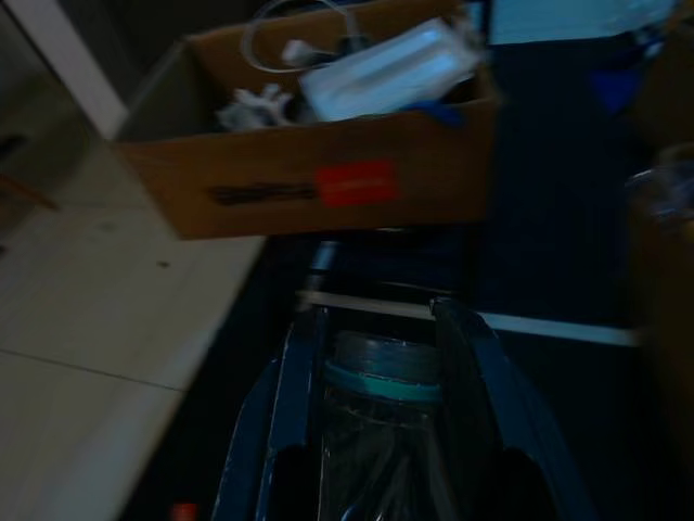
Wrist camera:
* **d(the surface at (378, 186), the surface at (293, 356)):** 19.4 inches
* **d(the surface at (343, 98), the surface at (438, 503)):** 20.8 inches
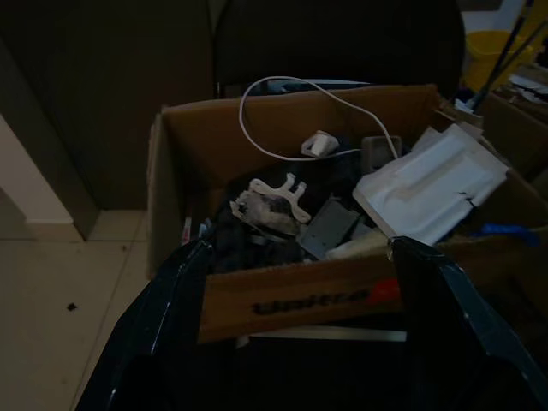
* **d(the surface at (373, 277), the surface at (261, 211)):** 7.6 inches
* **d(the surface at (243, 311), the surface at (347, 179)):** 8.8 inches
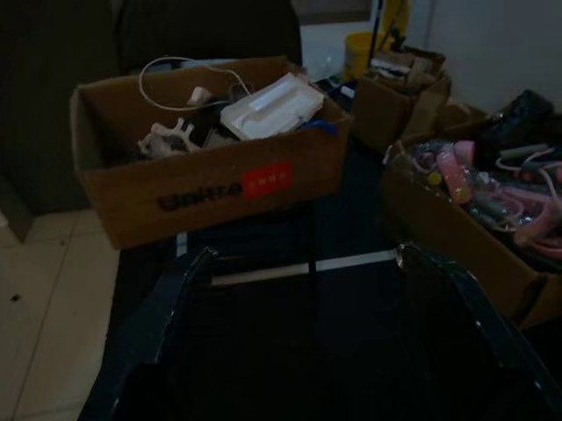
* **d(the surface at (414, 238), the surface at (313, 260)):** 11.8 inches
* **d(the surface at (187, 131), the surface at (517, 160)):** 32.6 inches
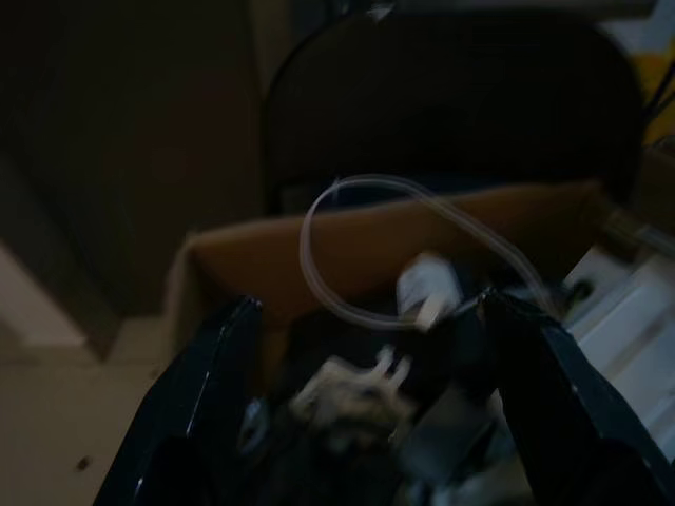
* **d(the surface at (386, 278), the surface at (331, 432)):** 7.3 inches
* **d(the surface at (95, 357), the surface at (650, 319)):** 43.4 inches
